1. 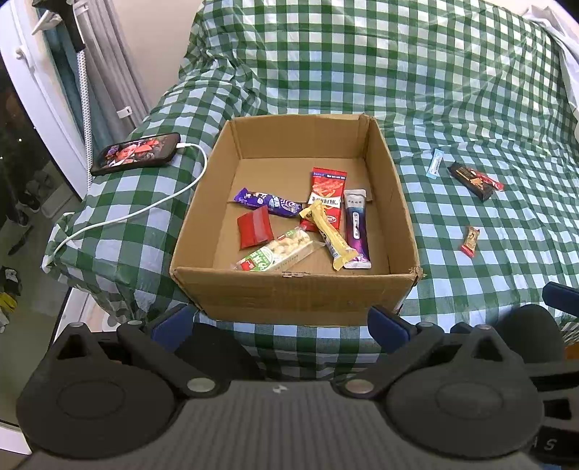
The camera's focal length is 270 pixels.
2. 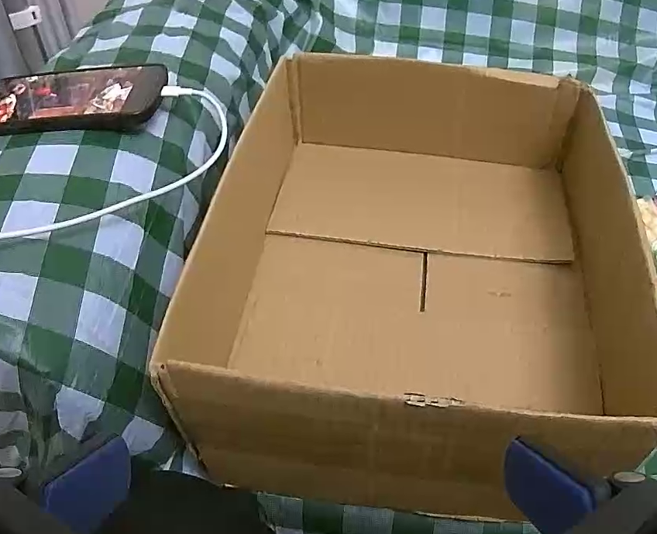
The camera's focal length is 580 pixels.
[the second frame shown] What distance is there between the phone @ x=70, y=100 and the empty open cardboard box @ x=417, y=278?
The distance is about 12.0 inches.

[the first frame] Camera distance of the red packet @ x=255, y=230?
It's 16.3 inches away.

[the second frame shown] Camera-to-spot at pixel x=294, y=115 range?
Approximately 21.8 inches.

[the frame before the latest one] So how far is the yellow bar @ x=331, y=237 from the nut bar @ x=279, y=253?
It comes to 3.1 inches.

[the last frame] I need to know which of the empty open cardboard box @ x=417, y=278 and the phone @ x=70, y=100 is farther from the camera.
The empty open cardboard box is the more distant one.

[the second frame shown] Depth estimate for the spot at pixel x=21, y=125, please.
Roughly 14.7 inches from the viewpoint.

